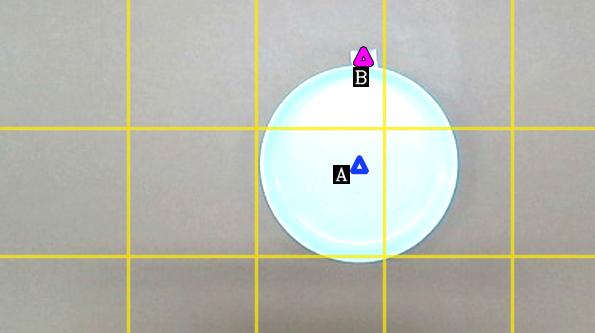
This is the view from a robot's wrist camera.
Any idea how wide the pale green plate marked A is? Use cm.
18.7 cm
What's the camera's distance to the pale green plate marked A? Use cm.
59.2 cm
